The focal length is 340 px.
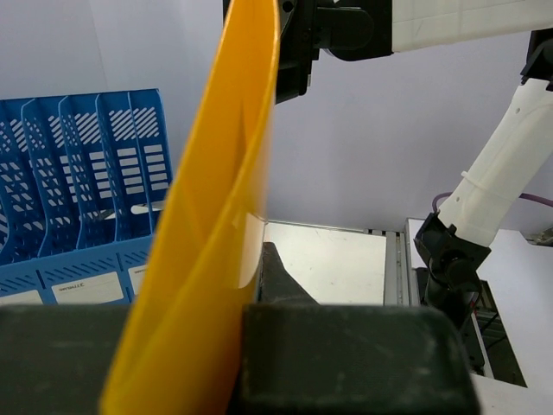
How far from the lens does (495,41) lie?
0.588m

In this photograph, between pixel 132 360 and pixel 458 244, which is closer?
pixel 132 360

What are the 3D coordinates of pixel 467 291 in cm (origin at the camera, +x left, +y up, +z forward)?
(-26.7, -10.9, 45.3)

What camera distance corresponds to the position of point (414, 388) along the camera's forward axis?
0.029 metres

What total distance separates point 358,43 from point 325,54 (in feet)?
1.293

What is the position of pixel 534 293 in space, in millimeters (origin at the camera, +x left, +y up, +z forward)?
(-432, -135, 548)

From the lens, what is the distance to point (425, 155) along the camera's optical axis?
0.702m

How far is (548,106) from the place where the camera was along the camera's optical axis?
34.2 centimetres

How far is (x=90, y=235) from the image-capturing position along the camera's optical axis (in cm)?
59.5

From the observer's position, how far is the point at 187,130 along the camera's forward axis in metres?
0.836

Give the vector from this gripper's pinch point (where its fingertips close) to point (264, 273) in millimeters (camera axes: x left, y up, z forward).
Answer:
(-4, -2, -47)

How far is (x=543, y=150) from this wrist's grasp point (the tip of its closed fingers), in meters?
0.378

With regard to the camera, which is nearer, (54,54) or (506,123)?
(506,123)

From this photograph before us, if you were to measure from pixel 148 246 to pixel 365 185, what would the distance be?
19.21 inches

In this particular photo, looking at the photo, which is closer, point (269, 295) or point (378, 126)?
point (269, 295)

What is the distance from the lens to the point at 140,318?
0.115 feet

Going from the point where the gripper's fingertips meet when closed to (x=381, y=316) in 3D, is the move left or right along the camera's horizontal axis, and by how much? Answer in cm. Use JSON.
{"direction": "right", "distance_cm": 1.6}

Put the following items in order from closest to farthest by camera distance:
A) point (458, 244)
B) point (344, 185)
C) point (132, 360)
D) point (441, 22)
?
1. point (132, 360)
2. point (441, 22)
3. point (458, 244)
4. point (344, 185)

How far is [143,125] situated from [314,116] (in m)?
0.351

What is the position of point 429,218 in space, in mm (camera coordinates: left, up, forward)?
(-224, -11, 474)

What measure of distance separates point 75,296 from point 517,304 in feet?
2.214

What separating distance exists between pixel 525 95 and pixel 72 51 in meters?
0.859

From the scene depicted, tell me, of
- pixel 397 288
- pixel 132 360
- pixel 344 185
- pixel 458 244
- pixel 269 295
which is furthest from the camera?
pixel 344 185

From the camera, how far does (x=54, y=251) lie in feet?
1.788

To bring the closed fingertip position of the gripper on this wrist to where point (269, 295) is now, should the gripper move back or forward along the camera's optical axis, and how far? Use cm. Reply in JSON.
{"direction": "back", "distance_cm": 6.3}

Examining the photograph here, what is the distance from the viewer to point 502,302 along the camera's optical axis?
0.534 metres
